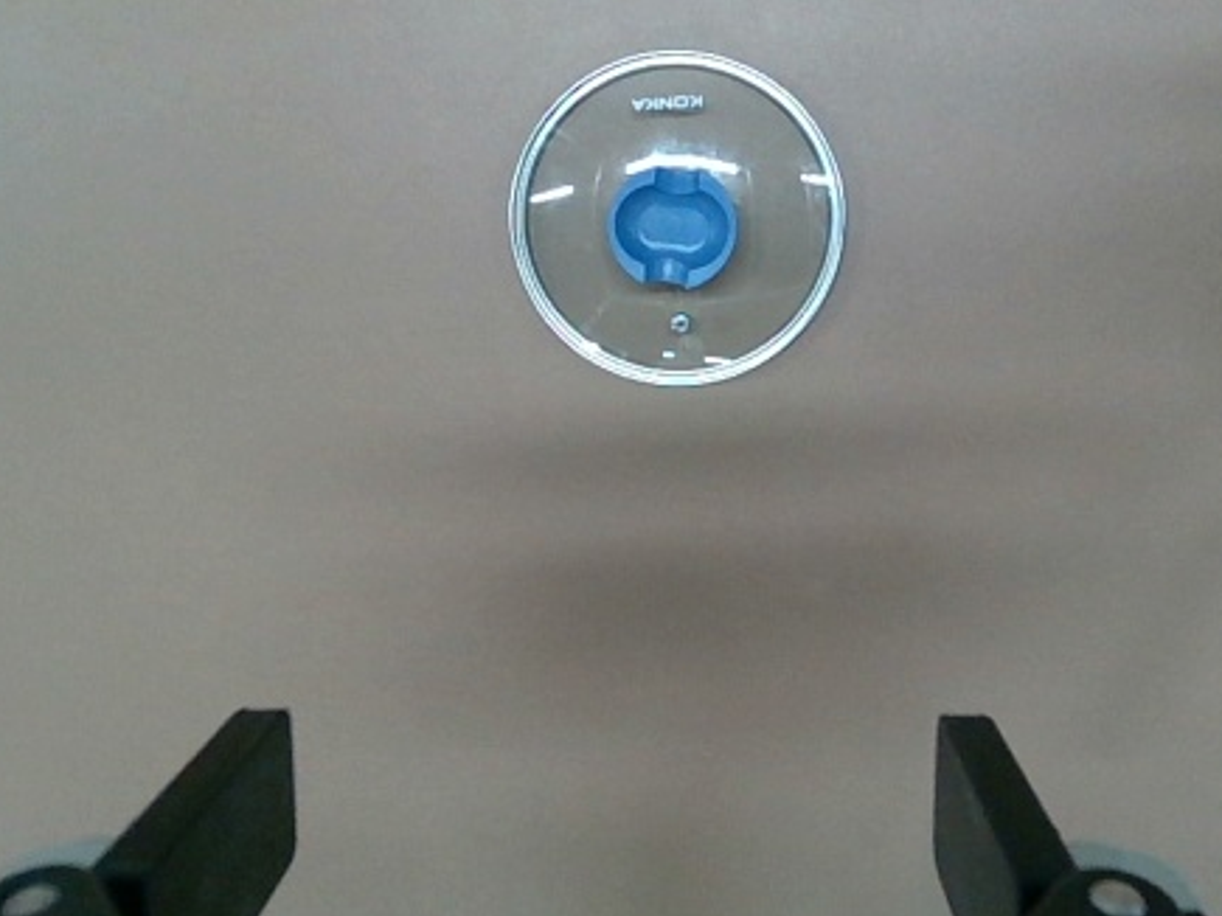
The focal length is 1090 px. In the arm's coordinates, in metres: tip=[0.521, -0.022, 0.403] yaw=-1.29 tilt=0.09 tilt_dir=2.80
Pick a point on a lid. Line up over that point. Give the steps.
Lid: at (681, 229)
Where the gripper would land: (712, 313)
Offset right in the picture ~ -0.014 m
Offset up in the picture ~ 0.047 m
Picture right, in the arm's axes = (cos(yaw), sin(yaw)) = (cos(-1.29), sin(-1.29)) = (0.277, -0.961)
Picture up, in the arm's axes = (-sin(yaw), cos(yaw)) = (0.961, 0.277)
Move = offset right * picture right + offset up * picture up = -0.014 * (0.277, -0.961) + 0.047 * (0.961, 0.277) = (0.041, 0.026) m
Target = tip + move = (0.521, -0.022) + (0.041, 0.026) = (0.562, 0.004) m
Length of the move = sqrt(0.041**2 + 0.026**2) = 0.049 m
Lined up before moving (within 0.02 m)? 0.049 >= 0.02, so no
